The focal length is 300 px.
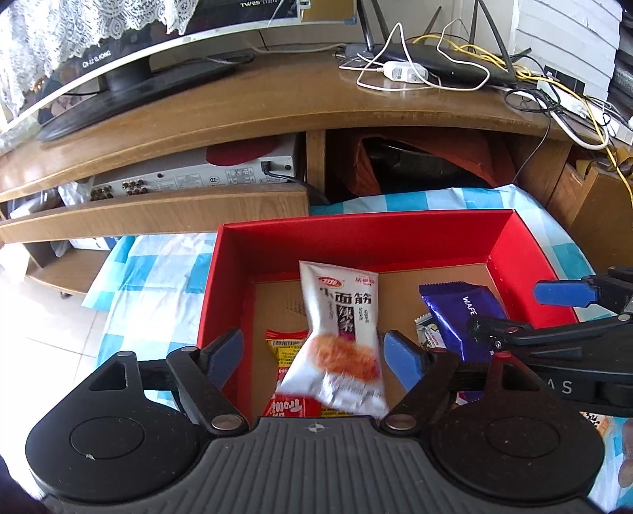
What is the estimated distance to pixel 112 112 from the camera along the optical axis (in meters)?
0.341

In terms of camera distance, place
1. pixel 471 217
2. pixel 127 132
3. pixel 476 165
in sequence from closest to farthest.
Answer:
pixel 471 217 → pixel 127 132 → pixel 476 165

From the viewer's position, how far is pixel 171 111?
0.299 metres

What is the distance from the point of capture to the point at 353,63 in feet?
1.204

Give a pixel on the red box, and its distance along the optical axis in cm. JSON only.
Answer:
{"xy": [356, 237], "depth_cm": 25.4}

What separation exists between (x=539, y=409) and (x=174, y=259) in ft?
1.114

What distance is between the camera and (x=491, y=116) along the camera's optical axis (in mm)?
257

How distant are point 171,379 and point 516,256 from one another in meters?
0.293

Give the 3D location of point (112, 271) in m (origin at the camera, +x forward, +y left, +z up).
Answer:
(0.358, 0.296, -0.007)

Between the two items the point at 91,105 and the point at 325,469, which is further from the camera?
the point at 91,105

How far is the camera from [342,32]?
1.644ft

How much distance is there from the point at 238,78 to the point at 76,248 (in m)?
0.535

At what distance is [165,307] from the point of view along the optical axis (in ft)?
0.873

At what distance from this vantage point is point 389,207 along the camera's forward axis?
349 millimetres

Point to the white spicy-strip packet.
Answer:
[340,336]

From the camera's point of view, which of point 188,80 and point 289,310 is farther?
point 188,80

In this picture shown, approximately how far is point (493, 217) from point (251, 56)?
458 millimetres

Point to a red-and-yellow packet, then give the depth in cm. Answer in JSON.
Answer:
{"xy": [283, 348], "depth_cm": 21.2}

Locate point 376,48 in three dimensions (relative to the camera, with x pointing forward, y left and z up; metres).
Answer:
(0.371, -0.097, 0.350)

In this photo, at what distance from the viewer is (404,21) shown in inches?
17.06
